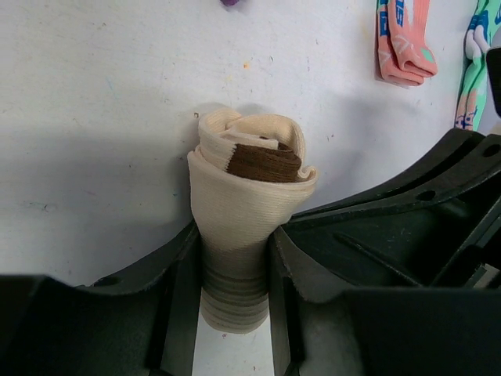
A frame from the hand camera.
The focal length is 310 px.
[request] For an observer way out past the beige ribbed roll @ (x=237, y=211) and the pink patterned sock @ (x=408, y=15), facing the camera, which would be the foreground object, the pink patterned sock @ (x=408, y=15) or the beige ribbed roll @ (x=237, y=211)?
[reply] The pink patterned sock
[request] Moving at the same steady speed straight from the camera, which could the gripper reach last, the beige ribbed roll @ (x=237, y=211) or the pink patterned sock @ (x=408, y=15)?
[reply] The pink patterned sock
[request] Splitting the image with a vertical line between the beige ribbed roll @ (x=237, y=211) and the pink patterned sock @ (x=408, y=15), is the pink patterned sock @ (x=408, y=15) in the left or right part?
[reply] Right
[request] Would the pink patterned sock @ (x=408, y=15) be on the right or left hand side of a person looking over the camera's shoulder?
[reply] Right
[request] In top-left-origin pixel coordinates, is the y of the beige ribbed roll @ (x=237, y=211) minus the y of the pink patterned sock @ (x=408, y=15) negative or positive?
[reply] Positive
